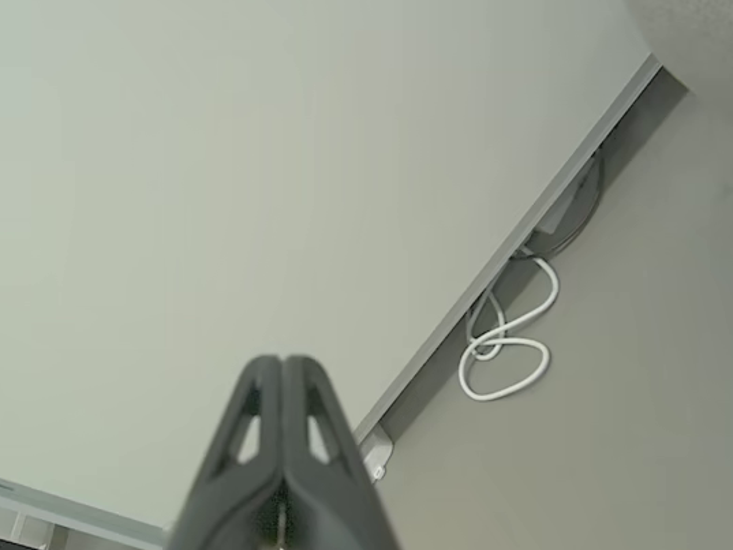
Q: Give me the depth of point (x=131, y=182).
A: 0.710 metres
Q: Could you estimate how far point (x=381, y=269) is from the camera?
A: 0.822 metres
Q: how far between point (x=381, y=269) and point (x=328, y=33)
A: 0.277 metres
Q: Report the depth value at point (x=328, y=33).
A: 0.678 metres
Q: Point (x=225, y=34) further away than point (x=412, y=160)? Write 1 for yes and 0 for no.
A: 0
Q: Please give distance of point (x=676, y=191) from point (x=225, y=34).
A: 0.491 metres
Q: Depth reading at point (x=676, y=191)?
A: 0.746 metres
